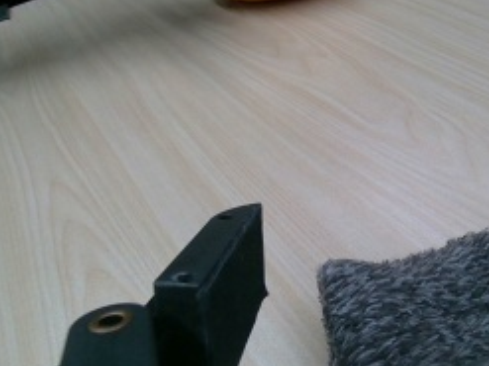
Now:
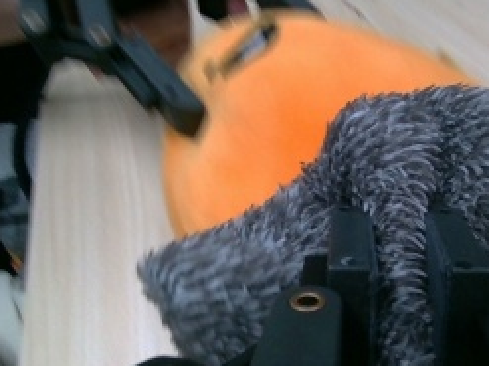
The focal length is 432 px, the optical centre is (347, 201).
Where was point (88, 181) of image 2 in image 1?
out of view
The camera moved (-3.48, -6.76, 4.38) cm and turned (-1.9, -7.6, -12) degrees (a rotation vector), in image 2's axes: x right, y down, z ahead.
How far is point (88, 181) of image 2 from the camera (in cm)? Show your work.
Match in image 1: out of view, so can't triangulate
Depth ≈ 25.5 cm
